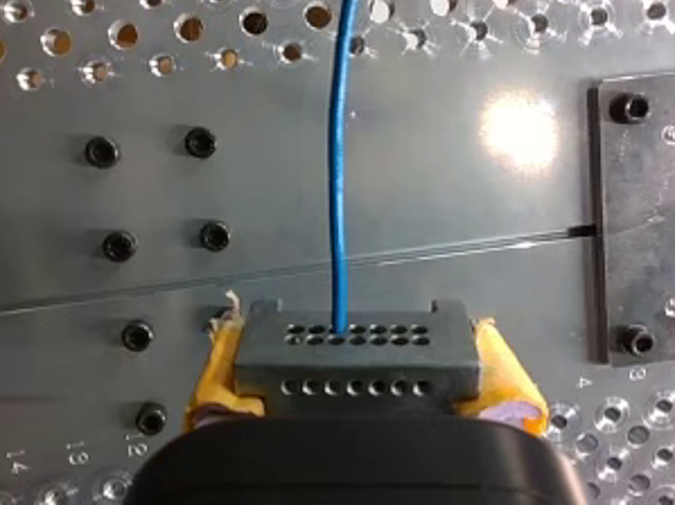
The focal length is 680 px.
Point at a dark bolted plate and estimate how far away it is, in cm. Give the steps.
Position in the image: (664, 210)
Edge pixels: (665, 71), (665, 359)
Apparent size = 359 - 71 = 288 px
Physical size ≈ 10.0 cm
Distance from the camera = focal length · physical size / apparent size = 680 · 10.0 / 288 = 23.6 cm
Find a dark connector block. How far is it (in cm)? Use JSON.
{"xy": [351, 355], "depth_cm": 11.4}
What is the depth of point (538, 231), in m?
0.235
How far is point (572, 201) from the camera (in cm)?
23.4
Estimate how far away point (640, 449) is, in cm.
25.6
